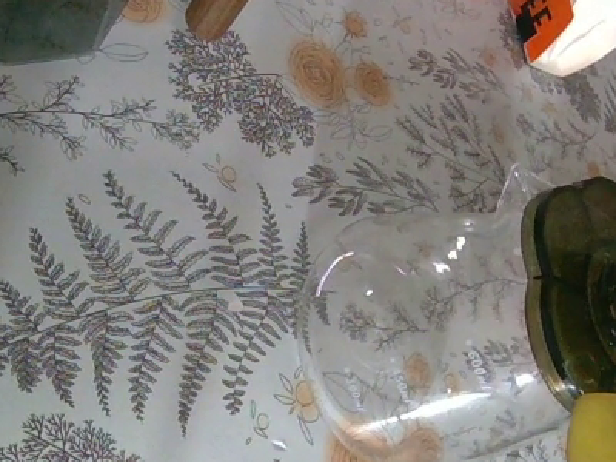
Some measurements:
camera to point (51, 23) distance pls Maybe 19.9 centimeters.
Distance to point (579, 225) exceeds distance to point (549, 359) by how much? Something like 2.7 centimeters.
Which one is more distant from the lens: point (294, 395) or point (42, 188)? Point (294, 395) is further.
